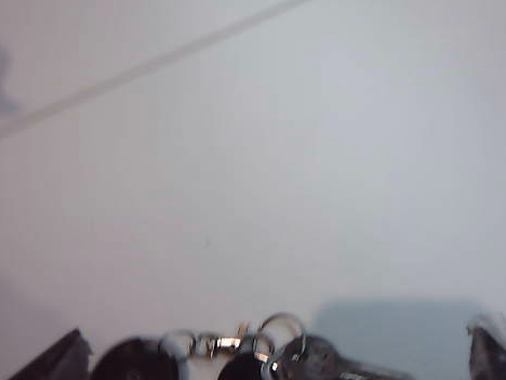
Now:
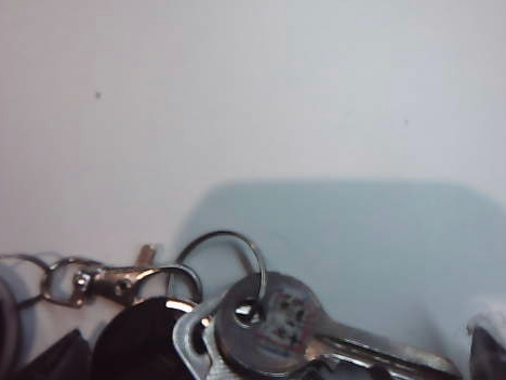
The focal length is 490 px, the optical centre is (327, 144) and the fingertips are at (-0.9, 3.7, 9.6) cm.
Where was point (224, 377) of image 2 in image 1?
out of view
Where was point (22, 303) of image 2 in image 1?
[181, 359]
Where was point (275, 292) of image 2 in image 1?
[311, 346]
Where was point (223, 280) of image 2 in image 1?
[283, 341]
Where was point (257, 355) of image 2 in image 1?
[305, 377]
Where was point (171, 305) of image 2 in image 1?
[256, 357]
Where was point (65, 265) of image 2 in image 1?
[201, 337]
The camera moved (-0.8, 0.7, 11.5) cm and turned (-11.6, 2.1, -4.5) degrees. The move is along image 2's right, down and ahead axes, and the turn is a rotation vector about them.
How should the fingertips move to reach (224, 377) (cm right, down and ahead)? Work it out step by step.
Match in image 1: out of view, so can't triangulate
Depth by eye ≈ 9.7 cm
Right of the camera = (x - centre x) * depth / focal length = (224 - 327) * 9.7 / 490 = -2.0 cm
Down from the camera = (y - centre y) * depth / focal length = (377 - 144) * 9.7 / 490 = 4.6 cm
From the fingertips = (right, down, depth) - fingertips = (-2.0, 4.6, 9.7) - (-0.9, 3.7, 9.6) = (-1.1, 0.9, 0.1) cm
Between the fingers? yes
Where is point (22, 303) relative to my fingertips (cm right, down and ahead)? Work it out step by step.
Match in image 1: (181, 359)
Lens distortion: small
With the camera's turn undone = (181, 359) rotated by (11.6, -2.1, 4.5) degrees = (159, 239)
Parallax in x = 159 - 22 = 137 px
Pixels from centre = 159 - 327 = -168 px
Depth = (focal length * move right - pixels from centre * move ahead) / parallax = (490 * (-0.8) - (-168) * 11.5) / 137 = (-392 - (-1932)) / 137 = 1540 / 137 = 11.2 cm
Right of the camera = (x - centre x) * depth / focal length = (22 - 327) * 11.2 / 490 = -7.0 cm
Down from the camera = (y - centre y) * depth / focal length = (303 - 144) * 11.2 / 490 = 3.6 cm
From the fingertips = (right, down, depth) - fingertips = (-7.0, 3.6, 11.2) - (-0.9, 3.7, 9.6) = (-6.1, -0.1, 1.6) cm
Between the fingers? no
